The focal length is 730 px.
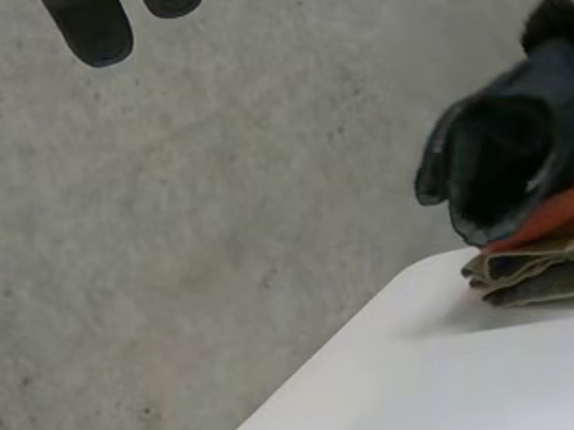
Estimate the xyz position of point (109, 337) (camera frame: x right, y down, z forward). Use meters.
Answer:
(-0.167, 0.117, 0.725)

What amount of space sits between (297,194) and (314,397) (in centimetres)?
27.1

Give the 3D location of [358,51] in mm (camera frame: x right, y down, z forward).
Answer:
(104, -236, 1050)

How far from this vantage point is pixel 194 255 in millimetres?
804

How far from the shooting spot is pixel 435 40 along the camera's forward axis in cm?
118.6

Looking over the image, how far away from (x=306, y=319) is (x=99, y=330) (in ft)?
0.85

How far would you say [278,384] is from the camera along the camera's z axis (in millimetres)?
837

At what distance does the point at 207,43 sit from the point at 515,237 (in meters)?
0.43

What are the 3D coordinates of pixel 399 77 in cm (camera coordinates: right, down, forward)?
(17.2, -20.9, 110.0)

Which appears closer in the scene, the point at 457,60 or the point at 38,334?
the point at 38,334

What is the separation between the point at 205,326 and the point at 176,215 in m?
0.12

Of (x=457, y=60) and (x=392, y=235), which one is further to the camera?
(x=457, y=60)

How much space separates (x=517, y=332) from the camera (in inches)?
25.03

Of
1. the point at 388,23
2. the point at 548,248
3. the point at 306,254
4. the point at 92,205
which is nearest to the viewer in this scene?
the point at 548,248

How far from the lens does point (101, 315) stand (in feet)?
2.37

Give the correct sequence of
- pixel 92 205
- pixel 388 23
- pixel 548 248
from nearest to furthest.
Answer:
1. pixel 548 248
2. pixel 92 205
3. pixel 388 23

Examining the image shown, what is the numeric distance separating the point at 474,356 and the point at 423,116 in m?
0.56

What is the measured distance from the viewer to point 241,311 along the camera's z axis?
2.714ft

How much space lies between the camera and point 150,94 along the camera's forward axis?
812 mm

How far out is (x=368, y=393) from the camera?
687mm

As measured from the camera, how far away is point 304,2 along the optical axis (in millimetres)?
999

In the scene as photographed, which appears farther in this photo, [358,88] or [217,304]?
[358,88]

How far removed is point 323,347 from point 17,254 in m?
0.36
